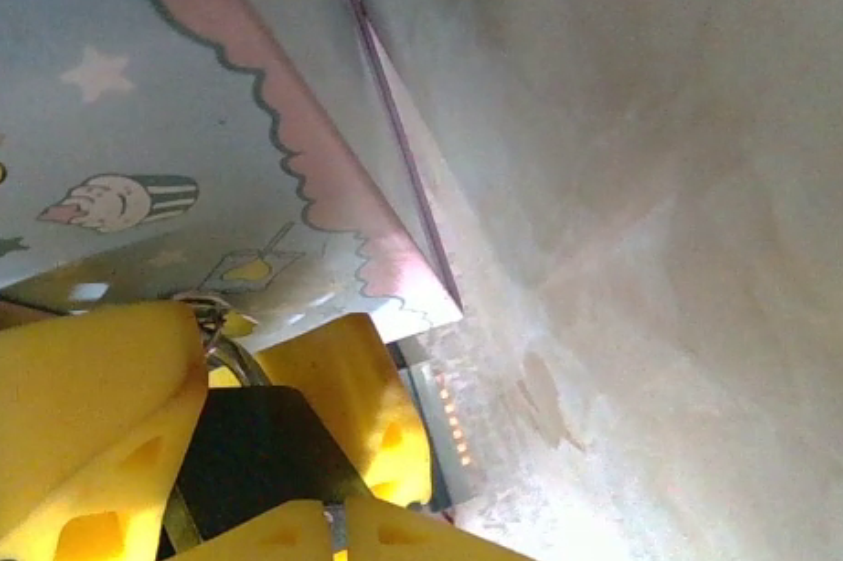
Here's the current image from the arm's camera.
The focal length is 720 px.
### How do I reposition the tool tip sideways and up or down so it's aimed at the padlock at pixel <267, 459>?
left 0.010 m, up 0.001 m

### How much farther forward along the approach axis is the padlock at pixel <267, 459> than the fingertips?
approx. 0.014 m

